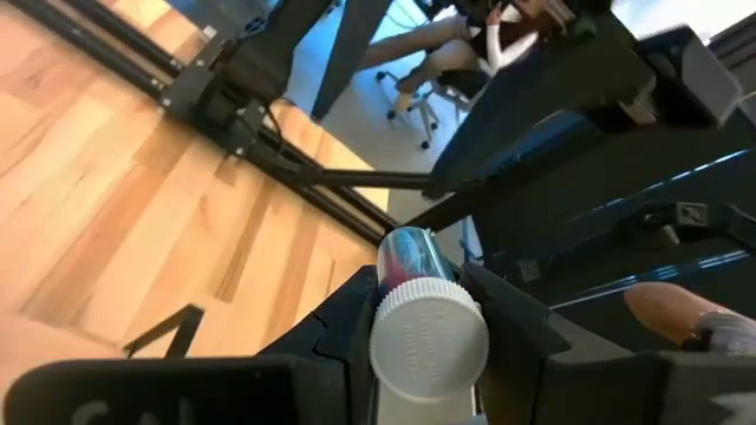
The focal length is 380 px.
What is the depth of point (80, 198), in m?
0.39
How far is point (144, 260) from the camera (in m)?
0.41
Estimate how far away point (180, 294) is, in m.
0.42
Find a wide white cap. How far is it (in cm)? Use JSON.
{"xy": [429, 338], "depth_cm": 8.1}
